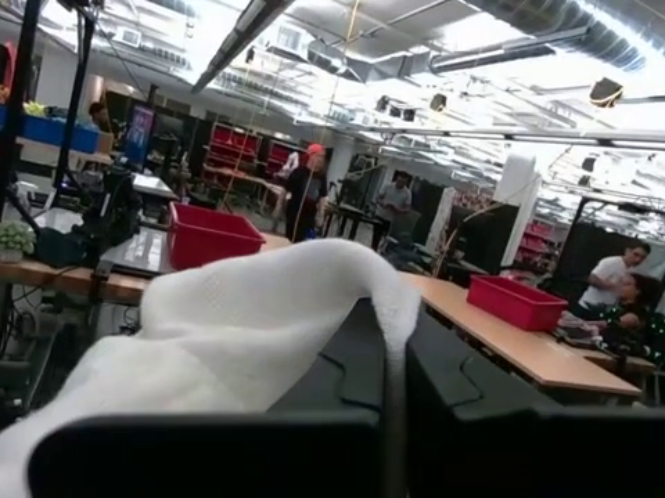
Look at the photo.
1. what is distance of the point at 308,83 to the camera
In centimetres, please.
about 611 centimeters
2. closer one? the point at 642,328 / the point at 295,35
the point at 642,328
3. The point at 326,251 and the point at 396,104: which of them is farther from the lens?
the point at 396,104
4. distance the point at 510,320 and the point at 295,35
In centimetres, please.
about 475 centimeters
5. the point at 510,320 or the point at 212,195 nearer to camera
the point at 510,320
